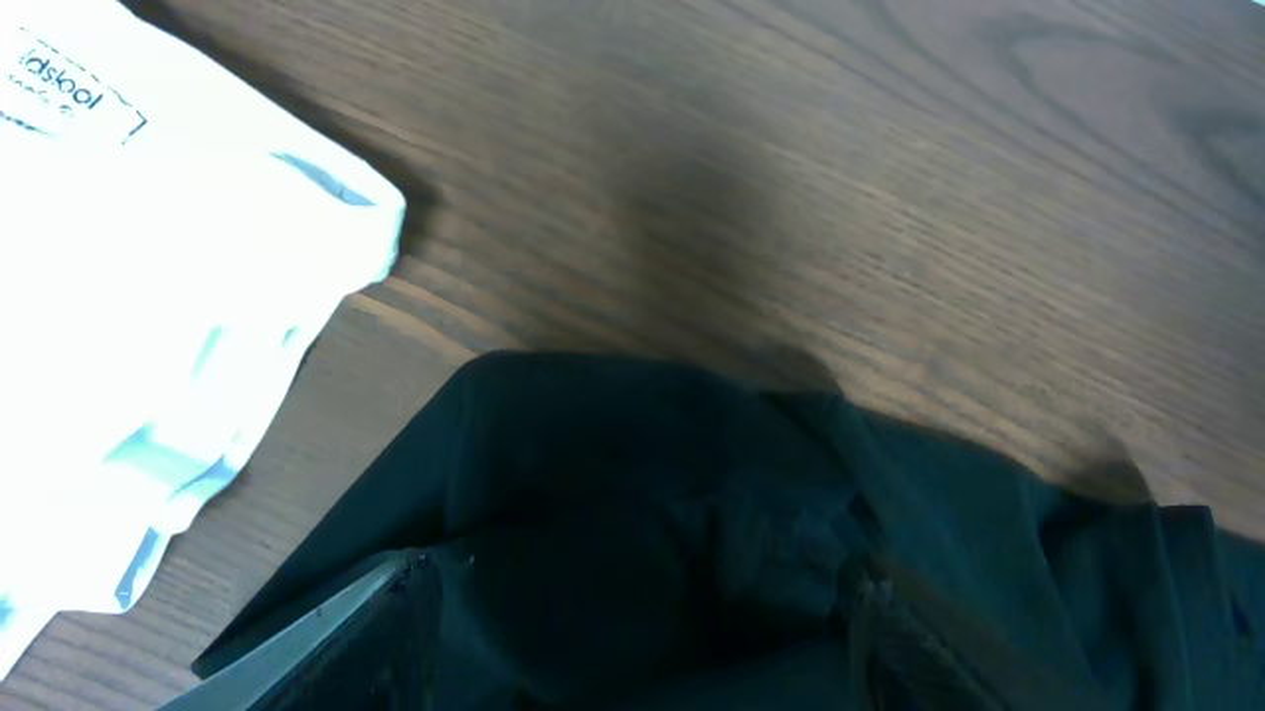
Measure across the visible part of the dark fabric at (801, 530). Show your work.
True size ≈ 33.5 cm
Endpoints: (312, 532), (1216, 530)
Apparent size = sqrt((1216 - 312)^2 + (532 - 530)^2) = 904 px
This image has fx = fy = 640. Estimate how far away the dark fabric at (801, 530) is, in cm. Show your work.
Distance = focal length * true size / apparent size = 640 * 33.5 / 904 = 23.7 cm
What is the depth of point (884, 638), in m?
0.083
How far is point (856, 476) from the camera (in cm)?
23.4
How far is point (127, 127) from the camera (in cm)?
18.9
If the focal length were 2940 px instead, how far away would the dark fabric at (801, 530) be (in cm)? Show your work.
Distance = focal length * true size / apparent size = 2940 * 33.5 / 904 = 108.9 cm
